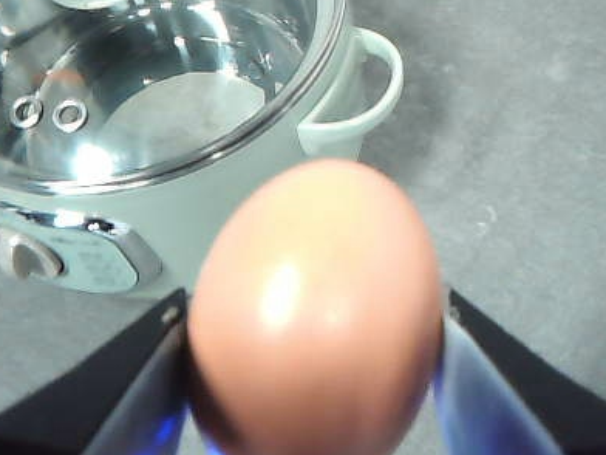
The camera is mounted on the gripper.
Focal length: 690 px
Query: How far is the small reddish-brown oval egg seen at column 316, row 321 from pixel column 517, row 110?
Result: About 40.8 centimetres, straight-line.
Query: At what distance from the camera does the small reddish-brown oval egg seen at column 316, row 321 appear?
Result: 10.0 centimetres or so.
Query: Please report the distance between the lens and pixel column 234, row 287.
Result: Roughly 10.7 centimetres.
Query: What's the camera depth reading for pixel column 517, row 110?
Result: That's 47.0 centimetres.
